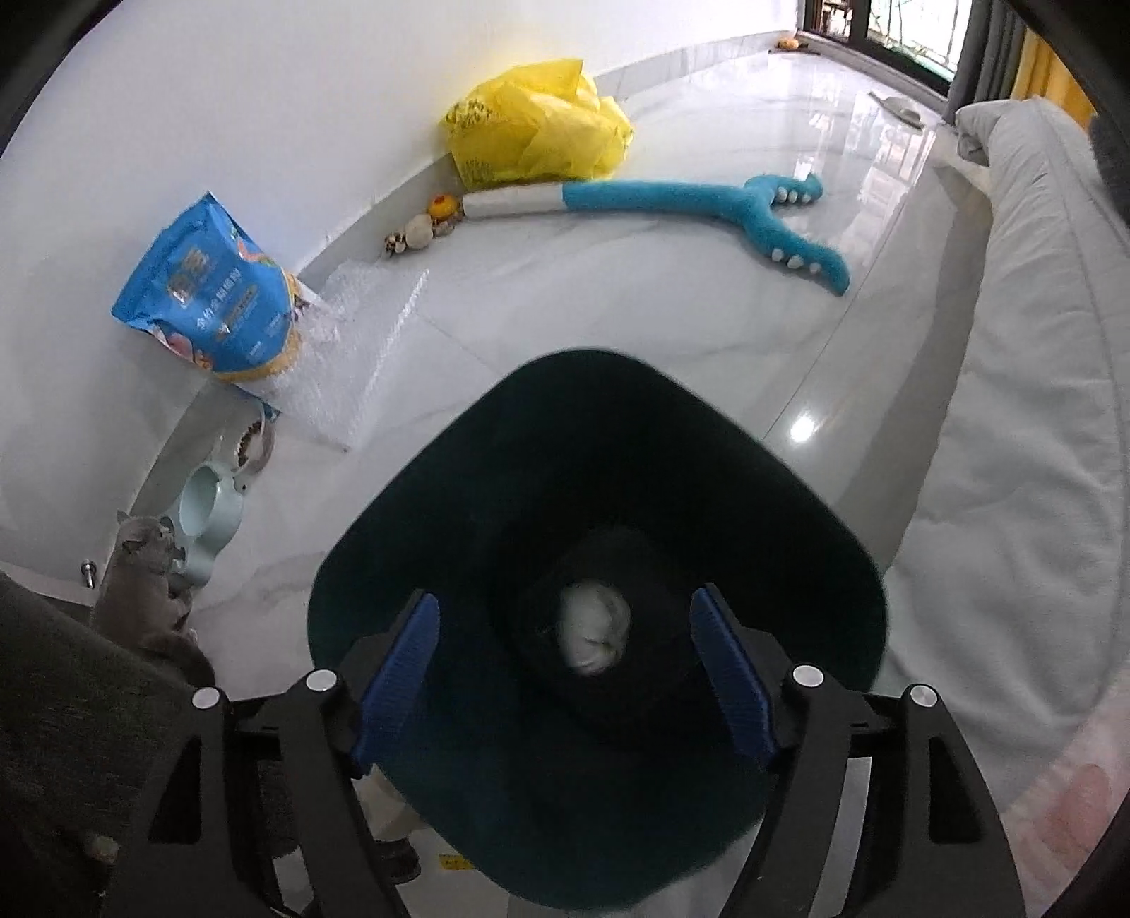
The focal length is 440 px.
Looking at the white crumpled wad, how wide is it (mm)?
66
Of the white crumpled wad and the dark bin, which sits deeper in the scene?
white crumpled wad
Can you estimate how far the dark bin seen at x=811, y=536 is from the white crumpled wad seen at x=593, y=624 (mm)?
256
